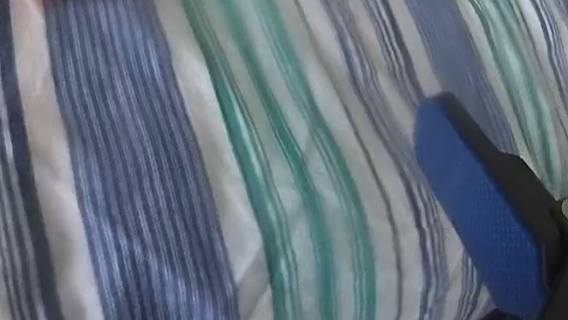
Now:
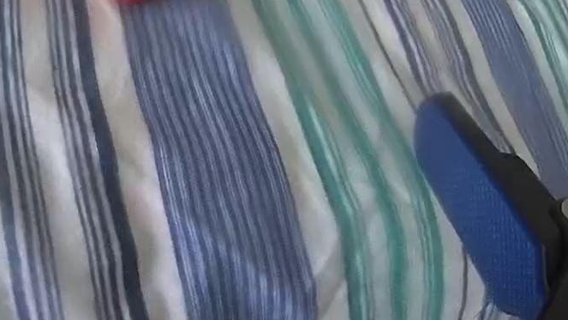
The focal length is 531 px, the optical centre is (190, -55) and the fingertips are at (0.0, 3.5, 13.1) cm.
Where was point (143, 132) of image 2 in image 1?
[60, 131]
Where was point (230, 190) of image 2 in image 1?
[147, 192]
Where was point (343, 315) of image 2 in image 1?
out of view
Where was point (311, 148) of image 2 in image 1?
[235, 151]
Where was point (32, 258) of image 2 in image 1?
out of view
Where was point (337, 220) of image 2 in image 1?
[260, 225]
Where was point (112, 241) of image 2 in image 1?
[26, 240]
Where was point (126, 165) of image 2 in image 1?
[41, 164]
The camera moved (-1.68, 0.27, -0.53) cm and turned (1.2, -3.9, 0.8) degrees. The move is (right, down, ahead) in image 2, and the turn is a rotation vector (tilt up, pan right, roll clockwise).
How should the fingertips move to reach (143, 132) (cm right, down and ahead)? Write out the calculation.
In image 1: (60, 131)
Lens distortion: too large to triangulate
Estimated depth ≈ 19.3 cm
Right of the camera ≈ -1.8 cm
Down from the camera ≈ 7.1 cm
Offset = (right, down, depth) − fingertips = (-1.8, 7.1, 19.3) − (0.0, 3.5, 13.1) = (-1.8, 3.6, 6.2) cm
Between the fingers? no
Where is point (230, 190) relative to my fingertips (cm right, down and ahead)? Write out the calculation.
In image 1: (147, 192)
Lens distortion: too large to triangulate
Estimated depth ≈ 18.4 cm
Right of the camera ≈ 1.5 cm
Down from the camera ≈ 9.2 cm
Offset = (right, down, depth) − fingertips = (1.5, 9.2, 18.4) − (0.0, 3.5, 13.1) = (1.5, 5.7, 5.3) cm
Between the fingers? no
